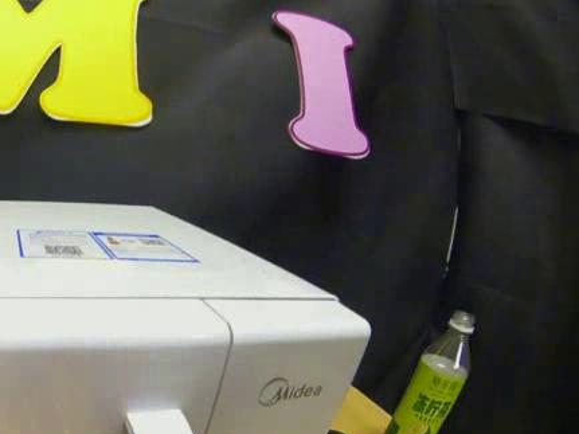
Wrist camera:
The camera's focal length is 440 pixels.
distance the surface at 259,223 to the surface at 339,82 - 13.2 in
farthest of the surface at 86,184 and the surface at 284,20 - The surface at 284,20
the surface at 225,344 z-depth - 5.2 in
